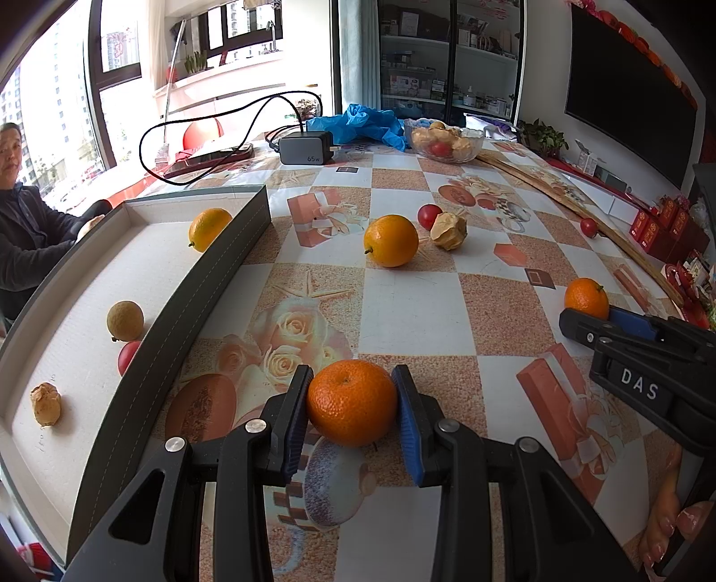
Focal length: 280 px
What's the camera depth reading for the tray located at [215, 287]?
about 15.5 cm

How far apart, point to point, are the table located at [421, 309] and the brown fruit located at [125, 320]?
about 17.7 cm

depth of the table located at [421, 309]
about 15.6 cm

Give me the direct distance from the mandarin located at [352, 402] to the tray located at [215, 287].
about 11.5 cm

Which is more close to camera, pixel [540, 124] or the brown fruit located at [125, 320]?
the brown fruit located at [125, 320]

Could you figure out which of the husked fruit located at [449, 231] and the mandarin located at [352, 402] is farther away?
the husked fruit

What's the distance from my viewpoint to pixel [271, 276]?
about 17.5 cm

